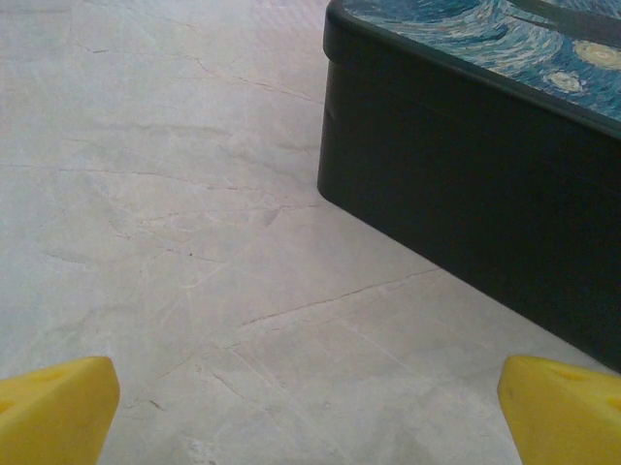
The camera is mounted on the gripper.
Prompt: Find the distance between the tin @ 466,184 and the camera. Roughly is fine. Reply in plain English.
Response: Looks like 128 mm.

Prompt: Find the distance between pixel 443,397 and the camera. Roughly is fine. Reply in plain English.
Response: Looks like 134 mm.

Prompt: Find the distance between pixel 407,283 and the camera. Roughly is fine. Reply in plain English.
Response: Looks like 160 mm.

